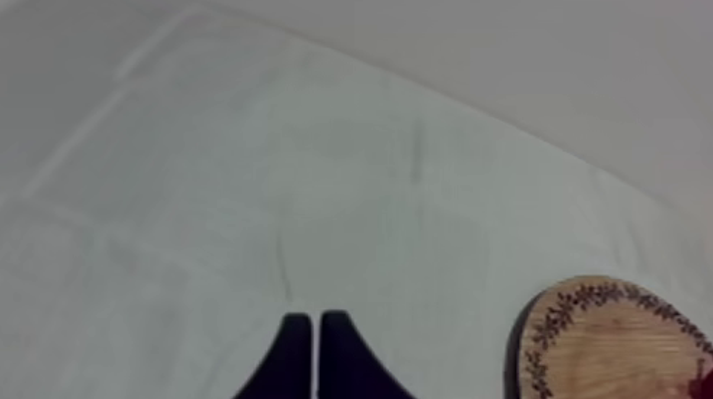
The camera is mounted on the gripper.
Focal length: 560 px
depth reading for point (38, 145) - 0.396 meters
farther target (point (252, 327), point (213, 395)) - point (252, 327)
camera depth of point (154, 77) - 0.512 meters
